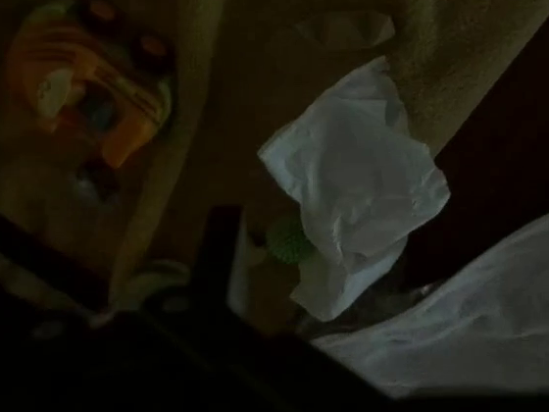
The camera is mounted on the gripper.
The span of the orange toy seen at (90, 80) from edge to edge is 11.6 centimetres.
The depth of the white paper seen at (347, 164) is 50.5 centimetres.
